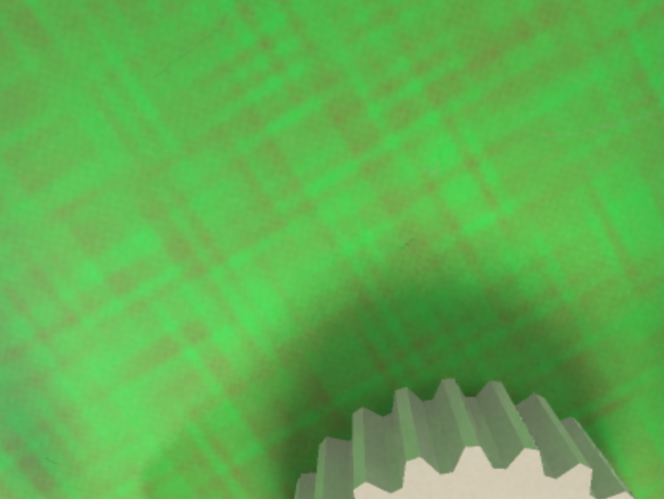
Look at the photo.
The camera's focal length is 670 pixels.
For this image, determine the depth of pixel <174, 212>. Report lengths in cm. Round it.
Looks like 10 cm.

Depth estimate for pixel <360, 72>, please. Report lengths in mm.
It's roughly 98 mm from the lens.

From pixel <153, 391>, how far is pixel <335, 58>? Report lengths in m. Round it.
0.06 m or so.

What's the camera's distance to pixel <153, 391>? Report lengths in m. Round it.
I'd estimate 0.11 m.

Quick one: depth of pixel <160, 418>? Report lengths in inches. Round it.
Roughly 4 in.

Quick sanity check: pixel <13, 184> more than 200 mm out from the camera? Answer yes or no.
No.

